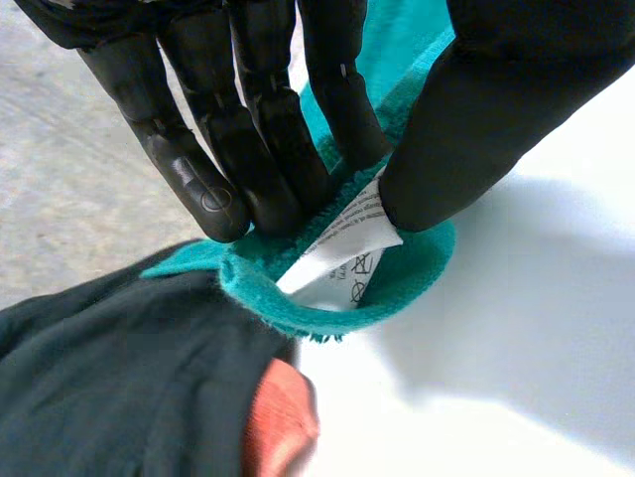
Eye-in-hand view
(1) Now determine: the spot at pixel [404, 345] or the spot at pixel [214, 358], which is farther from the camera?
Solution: The more distant is the spot at pixel [214, 358].
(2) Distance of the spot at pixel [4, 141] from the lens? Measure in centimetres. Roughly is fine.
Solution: Around 53 centimeters.
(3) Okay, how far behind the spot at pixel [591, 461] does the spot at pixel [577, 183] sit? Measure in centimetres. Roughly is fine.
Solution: Looks like 5 centimeters.
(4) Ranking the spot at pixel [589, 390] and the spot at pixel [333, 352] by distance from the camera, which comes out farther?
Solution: The spot at pixel [333, 352], by depth.
